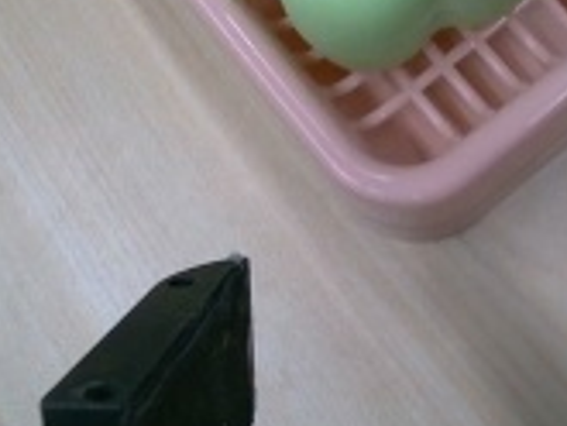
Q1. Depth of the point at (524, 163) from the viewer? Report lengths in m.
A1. Around 0.149 m.

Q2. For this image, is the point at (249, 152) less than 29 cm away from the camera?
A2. Yes.

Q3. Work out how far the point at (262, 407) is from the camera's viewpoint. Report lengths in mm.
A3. Around 174 mm.

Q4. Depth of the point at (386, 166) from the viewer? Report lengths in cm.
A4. Around 14.2 cm.

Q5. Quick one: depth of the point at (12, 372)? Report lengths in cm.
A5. Around 19.1 cm.

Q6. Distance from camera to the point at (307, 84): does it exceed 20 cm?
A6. No.

